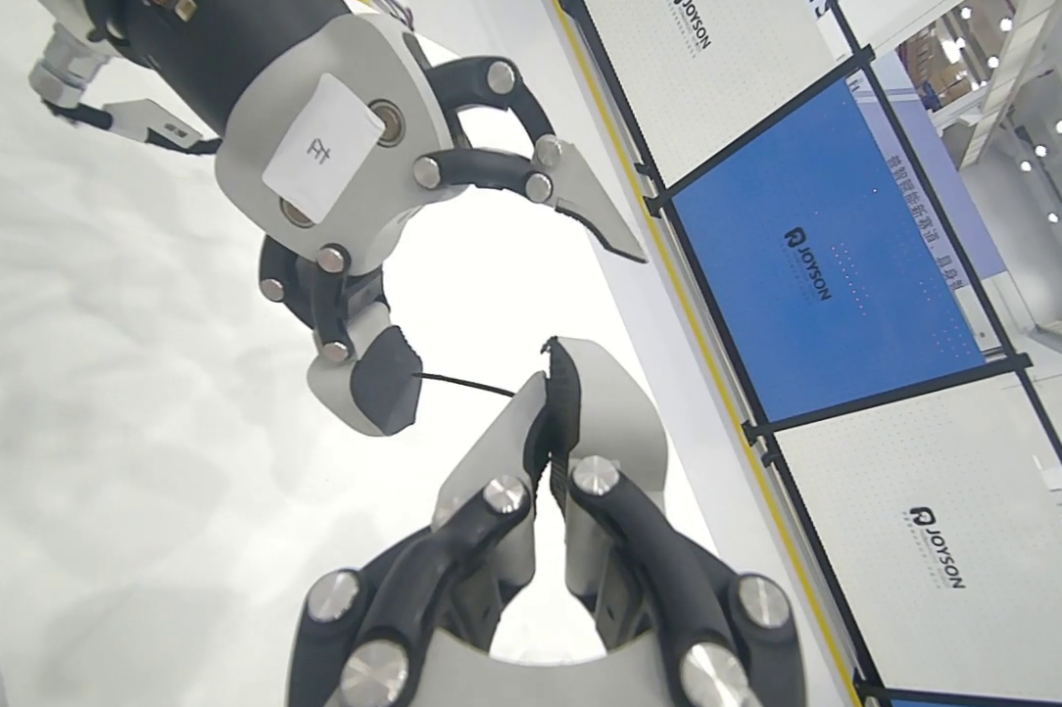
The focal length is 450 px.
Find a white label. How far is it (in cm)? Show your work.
Location: (336, 132)
Edges: (286, 200), (357, 97)
Apparent size = √((357 - 286)² + (200 - 97)²) = 125 px
True size ≈ 3.7 cm
Depth = focal length · true size / apparent size = 450 · 3.7 / 125 = 13.3 cm
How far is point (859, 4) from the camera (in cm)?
453.2
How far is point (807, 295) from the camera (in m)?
2.020
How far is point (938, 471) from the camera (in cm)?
171.4
